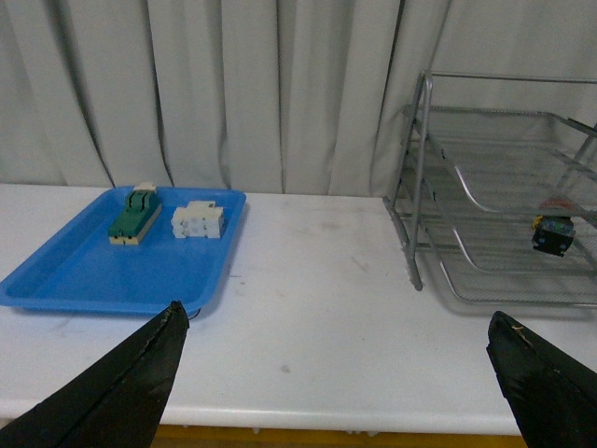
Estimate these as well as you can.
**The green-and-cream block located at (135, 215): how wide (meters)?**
Around 0.051 meters across.

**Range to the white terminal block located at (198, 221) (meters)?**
Roughly 0.594 meters from the viewpoint.

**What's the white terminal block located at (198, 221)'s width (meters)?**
Approximately 0.081 meters.

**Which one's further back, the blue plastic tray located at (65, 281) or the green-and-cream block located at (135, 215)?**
It's the green-and-cream block.

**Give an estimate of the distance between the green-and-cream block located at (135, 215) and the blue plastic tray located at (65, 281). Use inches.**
I get 5.7 inches.

